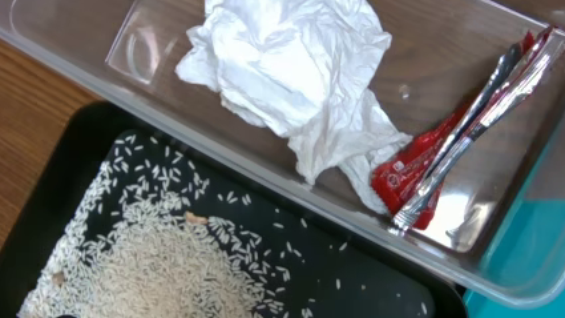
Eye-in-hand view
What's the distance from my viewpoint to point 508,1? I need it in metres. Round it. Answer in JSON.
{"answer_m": 0.29}

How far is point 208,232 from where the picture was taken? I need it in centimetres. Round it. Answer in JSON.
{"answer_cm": 30}

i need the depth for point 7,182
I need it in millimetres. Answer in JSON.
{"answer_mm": 329}

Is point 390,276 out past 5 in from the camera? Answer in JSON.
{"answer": true}

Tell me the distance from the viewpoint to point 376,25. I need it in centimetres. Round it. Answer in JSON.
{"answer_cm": 29}

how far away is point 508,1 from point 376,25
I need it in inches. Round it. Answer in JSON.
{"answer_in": 3}

